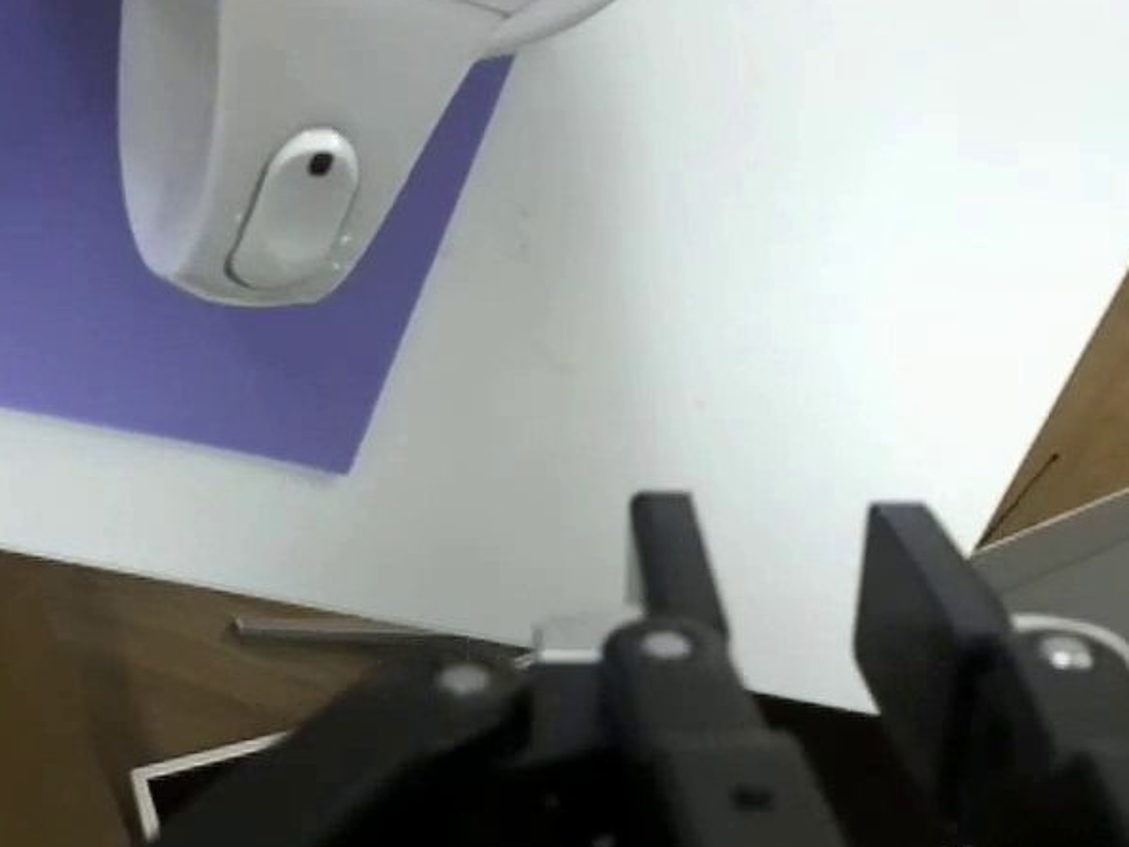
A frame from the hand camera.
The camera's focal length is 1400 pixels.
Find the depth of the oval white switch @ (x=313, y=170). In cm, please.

23.9cm.

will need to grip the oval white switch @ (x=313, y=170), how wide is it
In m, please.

0.016m.

